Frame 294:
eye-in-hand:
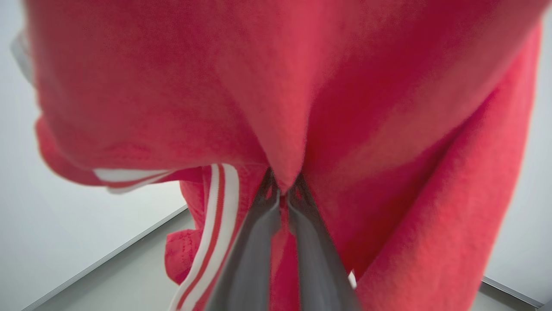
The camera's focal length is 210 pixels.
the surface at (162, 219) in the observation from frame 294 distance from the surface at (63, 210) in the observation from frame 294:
241 mm
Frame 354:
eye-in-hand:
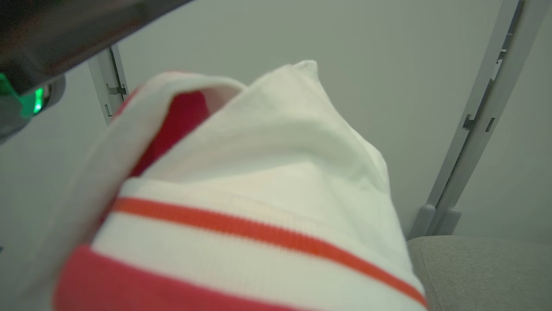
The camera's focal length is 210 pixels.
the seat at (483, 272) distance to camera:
281 mm
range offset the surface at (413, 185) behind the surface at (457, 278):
302 mm
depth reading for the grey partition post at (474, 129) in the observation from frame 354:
496 mm
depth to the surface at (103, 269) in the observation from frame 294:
561 mm
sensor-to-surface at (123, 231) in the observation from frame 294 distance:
535 mm
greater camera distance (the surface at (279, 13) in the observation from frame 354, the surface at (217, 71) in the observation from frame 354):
the surface at (217, 71) in the observation from frame 354
